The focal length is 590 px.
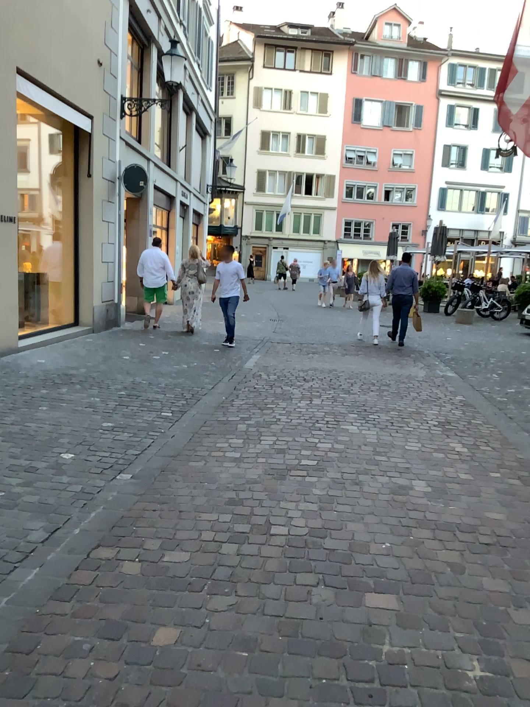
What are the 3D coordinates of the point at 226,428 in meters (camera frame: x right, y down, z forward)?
(-0.30, 0.66, 4.73)

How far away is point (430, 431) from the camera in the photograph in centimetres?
488

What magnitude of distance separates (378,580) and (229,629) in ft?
2.35

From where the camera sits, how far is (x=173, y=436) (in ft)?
14.8

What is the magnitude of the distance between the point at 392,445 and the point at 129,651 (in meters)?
2.86

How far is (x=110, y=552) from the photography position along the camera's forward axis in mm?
2695

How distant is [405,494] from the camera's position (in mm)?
3492

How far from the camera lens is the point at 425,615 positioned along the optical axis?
2.25 m

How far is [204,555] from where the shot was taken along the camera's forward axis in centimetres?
267

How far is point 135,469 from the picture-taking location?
380 centimetres

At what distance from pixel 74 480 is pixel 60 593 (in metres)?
1.25

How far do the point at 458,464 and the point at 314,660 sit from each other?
8.04 feet

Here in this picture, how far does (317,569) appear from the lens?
2.57m

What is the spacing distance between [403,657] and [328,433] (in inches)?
105

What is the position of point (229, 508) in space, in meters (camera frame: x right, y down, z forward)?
(-0.19, 0.88, 3.21)

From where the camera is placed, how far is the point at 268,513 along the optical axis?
314 centimetres

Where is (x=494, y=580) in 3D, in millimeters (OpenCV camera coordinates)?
(993, 1010, 2539)
